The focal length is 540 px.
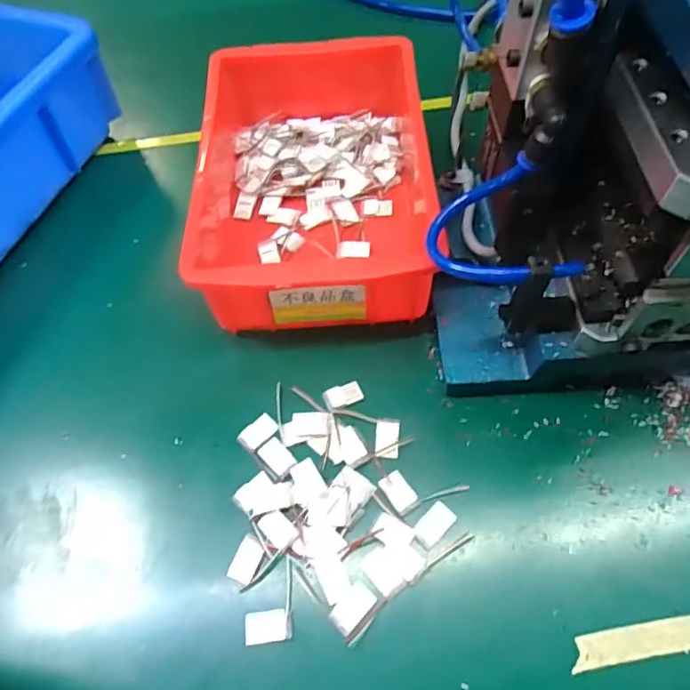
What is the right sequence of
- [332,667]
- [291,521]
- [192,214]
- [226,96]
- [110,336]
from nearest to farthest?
[332,667] → [291,521] → [192,214] → [110,336] → [226,96]

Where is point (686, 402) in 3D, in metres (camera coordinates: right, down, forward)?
(0.177, 0.030, 0.278)

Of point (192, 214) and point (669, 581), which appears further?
point (192, 214)

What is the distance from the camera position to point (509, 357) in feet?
0.921

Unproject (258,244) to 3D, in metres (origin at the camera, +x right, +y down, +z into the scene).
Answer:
(-0.055, -0.064, 0.340)

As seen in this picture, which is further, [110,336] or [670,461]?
[110,336]

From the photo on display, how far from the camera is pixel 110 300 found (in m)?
0.336

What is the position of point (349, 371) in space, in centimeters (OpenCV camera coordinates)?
(0.2, 1.5, 30.3)

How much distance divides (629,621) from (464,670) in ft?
0.247

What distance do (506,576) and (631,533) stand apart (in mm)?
63

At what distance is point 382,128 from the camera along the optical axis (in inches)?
14.93

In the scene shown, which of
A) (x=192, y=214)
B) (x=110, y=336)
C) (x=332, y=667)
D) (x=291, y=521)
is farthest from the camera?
(x=110, y=336)

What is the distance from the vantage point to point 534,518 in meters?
0.254

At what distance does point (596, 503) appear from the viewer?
25.6cm

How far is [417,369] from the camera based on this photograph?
0.300 meters

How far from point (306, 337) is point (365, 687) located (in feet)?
0.594

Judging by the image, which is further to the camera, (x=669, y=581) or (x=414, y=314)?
(x=414, y=314)

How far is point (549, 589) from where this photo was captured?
238 mm

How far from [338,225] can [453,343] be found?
0.371 ft

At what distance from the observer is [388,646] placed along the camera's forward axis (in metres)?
0.230

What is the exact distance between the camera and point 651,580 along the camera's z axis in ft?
0.784

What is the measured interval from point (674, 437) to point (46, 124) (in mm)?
410

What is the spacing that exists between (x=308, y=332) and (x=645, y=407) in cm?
18.9
